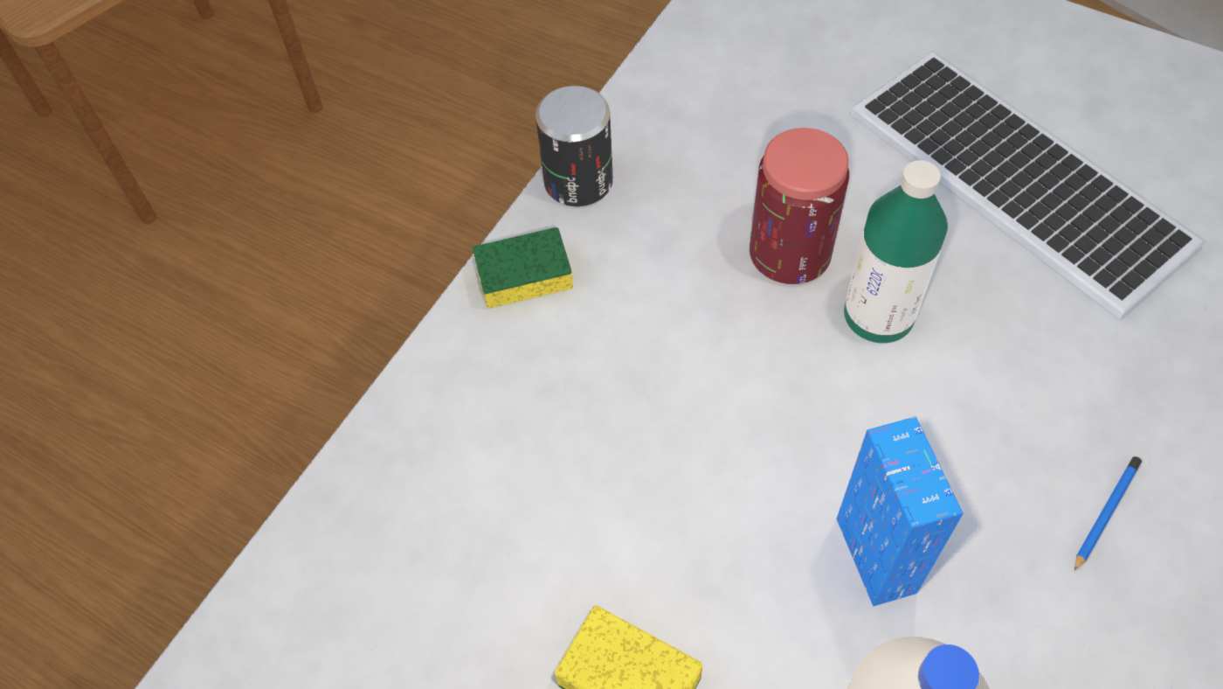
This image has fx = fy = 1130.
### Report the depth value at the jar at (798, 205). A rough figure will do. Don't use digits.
One hundred three centimetres

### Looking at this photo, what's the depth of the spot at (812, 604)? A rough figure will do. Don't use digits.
Ninety-six centimetres

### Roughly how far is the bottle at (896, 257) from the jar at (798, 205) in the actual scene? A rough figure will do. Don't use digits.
Ten centimetres

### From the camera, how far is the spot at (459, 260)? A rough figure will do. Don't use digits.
Two hundred one centimetres

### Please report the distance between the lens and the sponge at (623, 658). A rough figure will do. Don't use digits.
Ninety centimetres

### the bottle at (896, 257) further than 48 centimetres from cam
Yes

